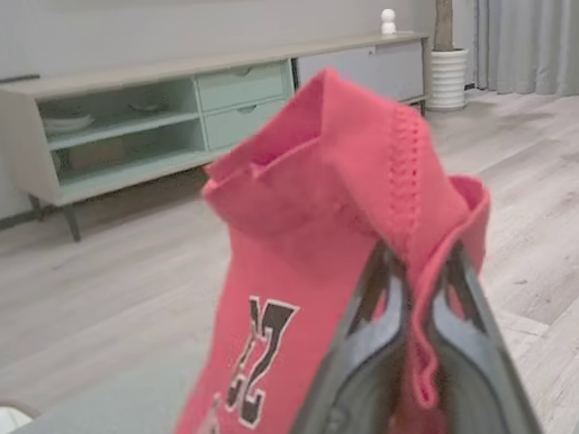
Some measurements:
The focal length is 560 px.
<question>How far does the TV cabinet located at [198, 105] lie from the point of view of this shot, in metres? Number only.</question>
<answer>2.18</answer>
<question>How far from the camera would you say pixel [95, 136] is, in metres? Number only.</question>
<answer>2.00</answer>
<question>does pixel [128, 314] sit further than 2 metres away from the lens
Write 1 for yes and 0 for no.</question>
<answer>0</answer>
